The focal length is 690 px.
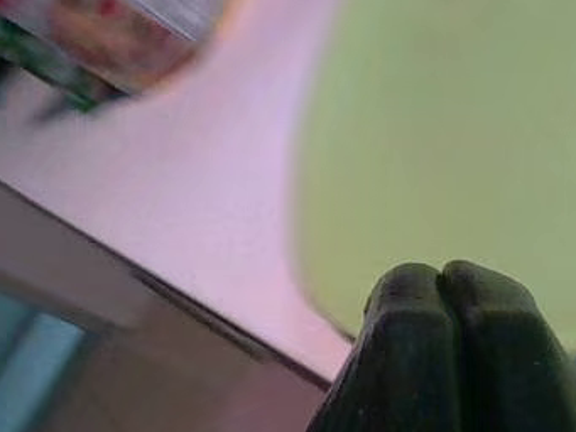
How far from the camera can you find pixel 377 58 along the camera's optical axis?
0.209 meters

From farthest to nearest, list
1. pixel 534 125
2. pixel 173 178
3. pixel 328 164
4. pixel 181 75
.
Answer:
pixel 181 75 > pixel 173 178 > pixel 328 164 > pixel 534 125

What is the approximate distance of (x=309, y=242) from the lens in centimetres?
17.9

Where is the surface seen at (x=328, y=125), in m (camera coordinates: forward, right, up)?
(0.204, 0.012, 0.027)

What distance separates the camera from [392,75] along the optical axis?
0.202m

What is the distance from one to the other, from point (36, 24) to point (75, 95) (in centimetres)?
8.9

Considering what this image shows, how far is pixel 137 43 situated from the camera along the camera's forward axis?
0.360 m

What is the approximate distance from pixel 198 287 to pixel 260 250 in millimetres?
32

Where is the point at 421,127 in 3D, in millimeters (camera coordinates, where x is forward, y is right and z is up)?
(185, 37, 24)

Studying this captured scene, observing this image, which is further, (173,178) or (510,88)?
(173,178)

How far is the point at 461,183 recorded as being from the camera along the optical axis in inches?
6.43

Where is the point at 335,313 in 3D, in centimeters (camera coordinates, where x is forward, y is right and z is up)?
(15.8, 1.1, -2.3)

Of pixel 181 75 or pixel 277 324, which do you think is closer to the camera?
pixel 277 324

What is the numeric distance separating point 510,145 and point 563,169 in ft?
0.062

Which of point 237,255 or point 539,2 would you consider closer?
point 539,2

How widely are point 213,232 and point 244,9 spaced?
0.155m

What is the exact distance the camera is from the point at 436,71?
0.630 feet

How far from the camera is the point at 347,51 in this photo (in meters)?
0.217

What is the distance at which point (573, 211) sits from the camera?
0.431 ft

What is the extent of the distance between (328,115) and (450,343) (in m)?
0.144

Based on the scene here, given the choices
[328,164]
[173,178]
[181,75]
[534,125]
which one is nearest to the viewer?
[534,125]

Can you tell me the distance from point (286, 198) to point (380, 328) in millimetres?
155

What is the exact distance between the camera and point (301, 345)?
0.183 meters
